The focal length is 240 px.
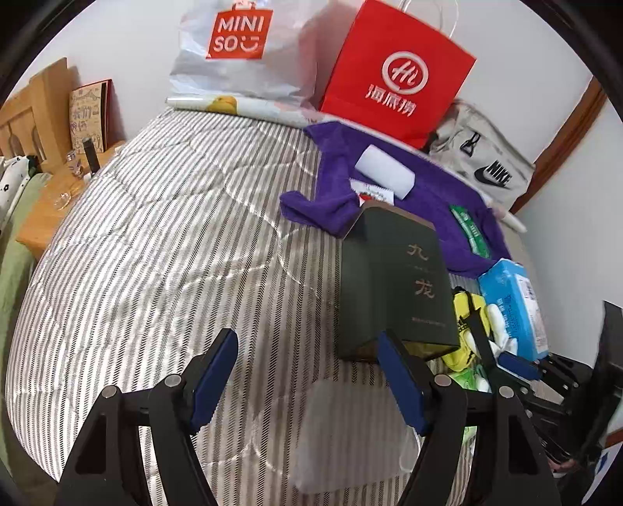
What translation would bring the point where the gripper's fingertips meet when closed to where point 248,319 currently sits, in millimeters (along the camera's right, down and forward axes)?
(-44, 2, 42)

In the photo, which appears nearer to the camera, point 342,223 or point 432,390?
point 432,390

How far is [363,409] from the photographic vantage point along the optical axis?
160 millimetres

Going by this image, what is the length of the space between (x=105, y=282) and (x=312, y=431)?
20.0 centimetres

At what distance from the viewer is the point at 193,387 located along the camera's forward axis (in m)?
0.07

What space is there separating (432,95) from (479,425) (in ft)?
1.60

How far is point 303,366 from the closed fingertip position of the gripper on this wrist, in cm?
5.1

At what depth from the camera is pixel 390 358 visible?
0.10 metres

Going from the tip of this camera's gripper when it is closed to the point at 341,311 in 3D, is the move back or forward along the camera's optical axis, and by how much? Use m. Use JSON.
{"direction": "forward", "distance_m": 0.060}

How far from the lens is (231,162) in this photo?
256 millimetres

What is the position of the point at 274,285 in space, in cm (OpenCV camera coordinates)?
(-2.7, 1.2, 19.4)

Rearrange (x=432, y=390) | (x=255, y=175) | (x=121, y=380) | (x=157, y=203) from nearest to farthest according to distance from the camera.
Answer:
(x=432, y=390), (x=121, y=380), (x=157, y=203), (x=255, y=175)

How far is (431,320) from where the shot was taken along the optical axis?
141 millimetres

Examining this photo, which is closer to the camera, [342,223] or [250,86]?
[342,223]

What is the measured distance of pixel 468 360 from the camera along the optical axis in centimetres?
19.2

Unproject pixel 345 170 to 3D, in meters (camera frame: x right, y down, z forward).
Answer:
(0.042, -0.109, 0.246)

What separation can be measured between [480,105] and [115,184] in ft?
2.16

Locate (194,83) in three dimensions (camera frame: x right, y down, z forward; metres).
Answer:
(-0.183, -0.300, 0.266)

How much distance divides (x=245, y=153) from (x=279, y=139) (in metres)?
0.07

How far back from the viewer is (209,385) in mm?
76

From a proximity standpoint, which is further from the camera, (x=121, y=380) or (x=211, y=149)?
(x=211, y=149)

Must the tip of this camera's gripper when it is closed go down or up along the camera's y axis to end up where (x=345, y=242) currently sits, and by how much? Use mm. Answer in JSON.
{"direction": "up", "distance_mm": 60}

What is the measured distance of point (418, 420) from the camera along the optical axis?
0.201 ft

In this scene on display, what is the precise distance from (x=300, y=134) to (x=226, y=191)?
0.18m

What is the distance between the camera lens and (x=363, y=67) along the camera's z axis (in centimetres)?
29.1

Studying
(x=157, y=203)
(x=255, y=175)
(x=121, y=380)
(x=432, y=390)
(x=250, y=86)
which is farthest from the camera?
(x=250, y=86)

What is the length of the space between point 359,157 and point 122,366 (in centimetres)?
37.6
